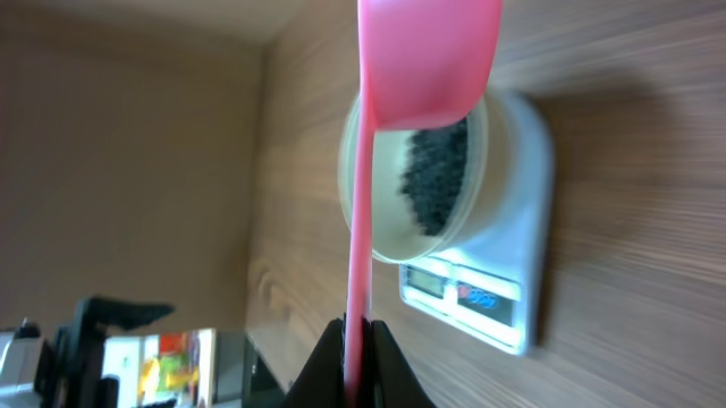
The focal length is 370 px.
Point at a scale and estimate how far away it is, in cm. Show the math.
Pixel: (470, 285)
Edge pixels: (455, 326), (548, 137)
Apparent size = √((548 - 455)² + (326 - 137)²) = 211 px
Physical size ≈ 18.5 cm
Distance from the camera = focal length · physical size / apparent size = 370 · 18.5 / 211 = 32.4 cm
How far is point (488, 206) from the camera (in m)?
0.27
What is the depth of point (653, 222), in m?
0.23
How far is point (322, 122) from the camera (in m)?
0.64
